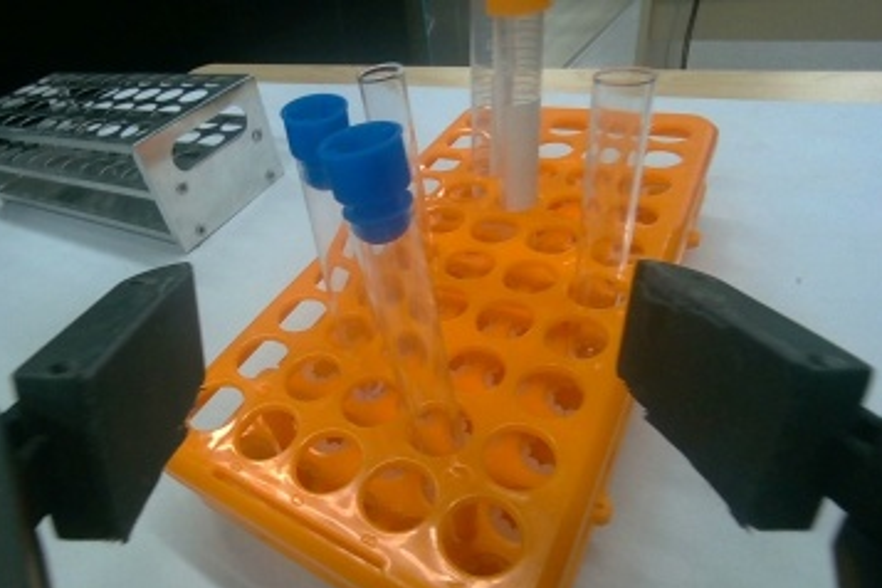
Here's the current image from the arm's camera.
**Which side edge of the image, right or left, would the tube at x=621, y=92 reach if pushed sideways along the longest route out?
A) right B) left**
B

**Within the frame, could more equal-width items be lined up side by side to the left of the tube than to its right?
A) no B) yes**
B

